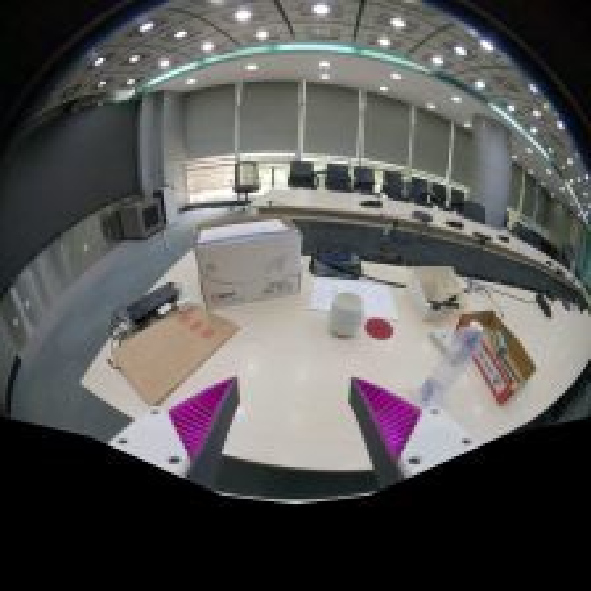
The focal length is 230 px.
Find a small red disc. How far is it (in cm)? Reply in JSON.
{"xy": [381, 331], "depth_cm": 65.2}
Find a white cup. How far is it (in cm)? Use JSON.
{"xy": [346, 315], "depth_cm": 58.0}
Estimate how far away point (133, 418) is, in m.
0.368
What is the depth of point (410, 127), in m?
3.900
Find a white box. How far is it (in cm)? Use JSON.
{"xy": [249, 259], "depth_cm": 65.1}
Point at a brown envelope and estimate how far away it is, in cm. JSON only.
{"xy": [175, 349], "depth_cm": 55.3}
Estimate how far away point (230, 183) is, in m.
4.611
